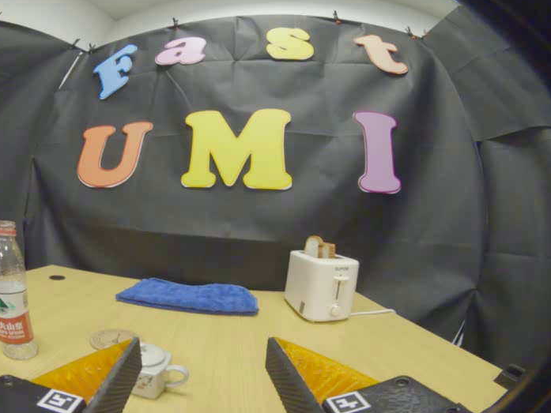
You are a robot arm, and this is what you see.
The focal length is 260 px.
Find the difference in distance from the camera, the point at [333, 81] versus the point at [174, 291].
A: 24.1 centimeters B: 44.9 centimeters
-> A: 24.1 centimeters
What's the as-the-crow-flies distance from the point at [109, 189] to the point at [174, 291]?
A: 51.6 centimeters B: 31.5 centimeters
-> A: 51.6 centimeters
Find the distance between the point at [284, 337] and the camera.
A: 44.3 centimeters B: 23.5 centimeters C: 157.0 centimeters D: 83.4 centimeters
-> A: 44.3 centimeters
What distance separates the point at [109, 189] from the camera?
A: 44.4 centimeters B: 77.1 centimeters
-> B: 77.1 centimeters
